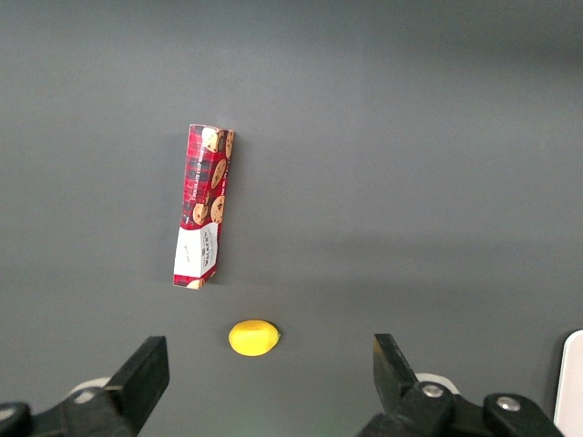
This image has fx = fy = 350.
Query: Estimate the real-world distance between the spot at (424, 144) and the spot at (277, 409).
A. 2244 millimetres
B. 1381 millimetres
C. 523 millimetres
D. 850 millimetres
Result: C
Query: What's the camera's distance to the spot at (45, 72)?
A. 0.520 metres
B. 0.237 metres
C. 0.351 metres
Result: A
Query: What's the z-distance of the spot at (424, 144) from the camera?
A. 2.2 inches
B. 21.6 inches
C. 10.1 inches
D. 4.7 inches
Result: B
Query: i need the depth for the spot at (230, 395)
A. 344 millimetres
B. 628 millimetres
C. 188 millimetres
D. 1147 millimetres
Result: B
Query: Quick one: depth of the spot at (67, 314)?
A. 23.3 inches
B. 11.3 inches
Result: A
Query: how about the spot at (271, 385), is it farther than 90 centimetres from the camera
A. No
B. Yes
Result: A
